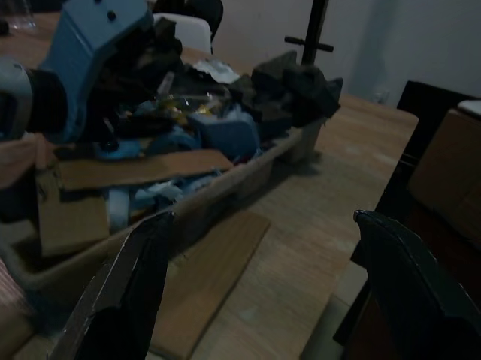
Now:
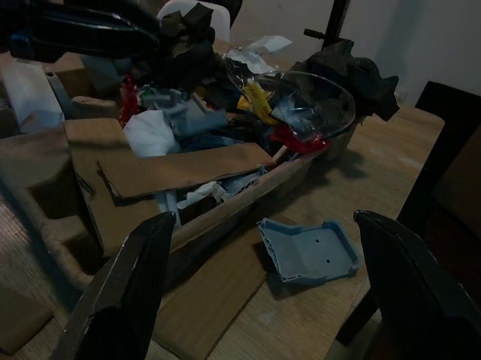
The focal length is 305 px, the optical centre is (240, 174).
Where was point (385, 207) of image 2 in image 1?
[362, 203]
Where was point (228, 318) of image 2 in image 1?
[210, 315]
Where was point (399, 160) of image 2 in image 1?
[375, 158]
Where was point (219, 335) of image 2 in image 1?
[201, 332]
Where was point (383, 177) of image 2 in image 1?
[360, 175]
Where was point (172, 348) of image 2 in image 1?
[157, 347]
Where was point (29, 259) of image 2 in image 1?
out of view
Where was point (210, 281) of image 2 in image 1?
[192, 283]
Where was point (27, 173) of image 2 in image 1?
out of view
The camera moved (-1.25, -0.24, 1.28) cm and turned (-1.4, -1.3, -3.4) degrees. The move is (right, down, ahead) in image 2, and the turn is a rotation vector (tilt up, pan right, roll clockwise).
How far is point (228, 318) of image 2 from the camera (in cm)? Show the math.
Match in image 1: (210, 315)
Lens distortion: small
With the camera's turn undone = (210, 315) rotated by (1.4, 1.3, 3.4) degrees = (209, 304)
Parallax in x = 209 - 228 = -19 px
Pixels from centre = 209 - 240 = -31 px
Depth = (focal length * move right - pixels from centre * move ahead) / parallax = (305 * (-1.25) - (-31) * 1.28) / (-19) = (-381.25 - (-39.68)) / (-19) = -341.57 / (-19) = 18.0 cm
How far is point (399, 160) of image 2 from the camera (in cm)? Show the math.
Match in image 1: (375, 158)
Lens distortion: small
With the camera's turn undone = (375, 158) rotated by (1.4, 1.3, 3.4) degrees = (384, 159)
Parallax in x = 384 - 399 = -15 px
Pixels from centre = 384 - 240 = 144 px
Depth = (focal length * move right - pixels from centre * move ahead) / parallax = (305 * (-1.25) - 144 * 1.28) / (-15) = (-381.25 - 184.32) / (-15) = -565.57 / (-15) = 37.7 cm
